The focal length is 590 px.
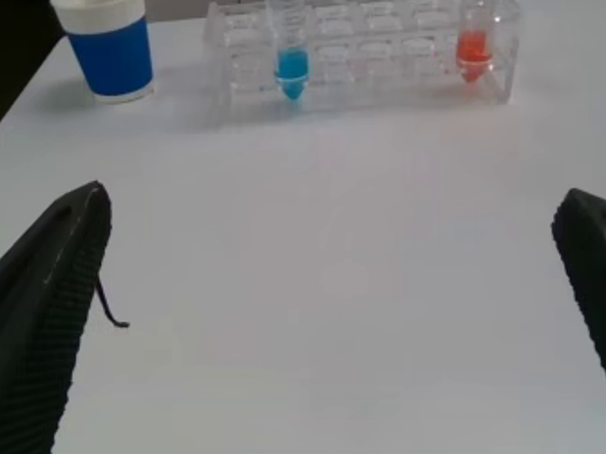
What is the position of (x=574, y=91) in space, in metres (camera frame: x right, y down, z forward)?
(0.219, -0.110, 0.481)

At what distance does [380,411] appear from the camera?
274mm

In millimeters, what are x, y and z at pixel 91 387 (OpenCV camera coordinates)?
(-108, 82, 292)

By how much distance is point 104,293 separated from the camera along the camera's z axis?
0.340 m

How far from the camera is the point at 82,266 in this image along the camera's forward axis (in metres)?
0.101

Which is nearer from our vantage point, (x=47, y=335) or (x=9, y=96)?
(x=47, y=335)

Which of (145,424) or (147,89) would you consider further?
(147,89)

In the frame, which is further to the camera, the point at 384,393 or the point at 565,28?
the point at 565,28

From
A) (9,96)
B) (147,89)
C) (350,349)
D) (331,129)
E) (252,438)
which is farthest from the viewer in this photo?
(9,96)

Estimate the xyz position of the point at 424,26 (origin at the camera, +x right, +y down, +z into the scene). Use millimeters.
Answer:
(95, -158, 462)

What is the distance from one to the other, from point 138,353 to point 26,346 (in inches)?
9.40

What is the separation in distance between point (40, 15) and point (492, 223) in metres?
2.983

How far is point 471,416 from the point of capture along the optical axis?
26.9cm

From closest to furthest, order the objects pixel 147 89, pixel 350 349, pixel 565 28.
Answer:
pixel 350 349
pixel 147 89
pixel 565 28

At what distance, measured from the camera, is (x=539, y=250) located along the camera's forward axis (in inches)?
13.65

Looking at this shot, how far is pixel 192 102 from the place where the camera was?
1.672 feet

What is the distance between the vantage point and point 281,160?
43.2cm

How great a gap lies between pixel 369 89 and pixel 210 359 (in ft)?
0.882

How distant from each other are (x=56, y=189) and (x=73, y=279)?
35.9 centimetres

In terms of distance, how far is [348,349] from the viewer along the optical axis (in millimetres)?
301

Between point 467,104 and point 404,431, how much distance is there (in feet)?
0.975

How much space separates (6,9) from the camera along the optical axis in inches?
113.35

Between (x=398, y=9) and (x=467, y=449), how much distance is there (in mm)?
345
